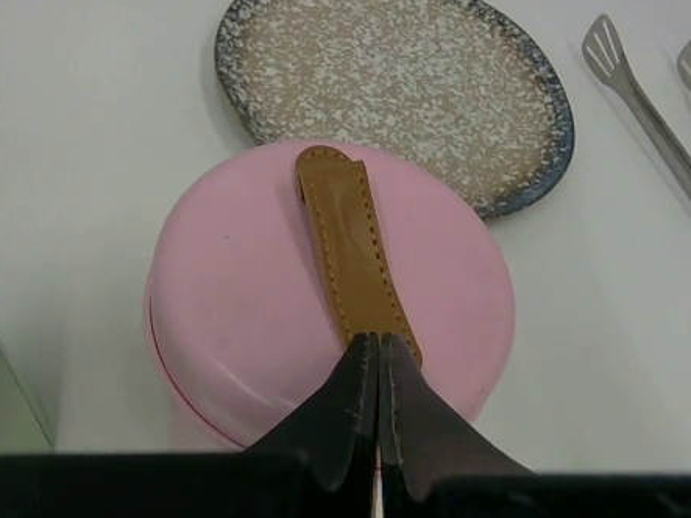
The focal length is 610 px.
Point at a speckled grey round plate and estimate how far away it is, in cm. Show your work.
Location: (361, 52)
Endpoints: (223, 19), (573, 134)
Size in the image = √((573 − 223)² + (134 − 19)²) = 368 px
Actual size ≈ 27.3 cm
Distance from the camera = focal length × actual size ÷ size in the image = 610 × 27.3 ÷ 368 = 45.3 cm
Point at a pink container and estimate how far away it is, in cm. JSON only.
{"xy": [244, 337], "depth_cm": 15.2}
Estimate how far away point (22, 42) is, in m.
0.399
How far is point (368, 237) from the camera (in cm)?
16.9
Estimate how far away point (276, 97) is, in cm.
42.2
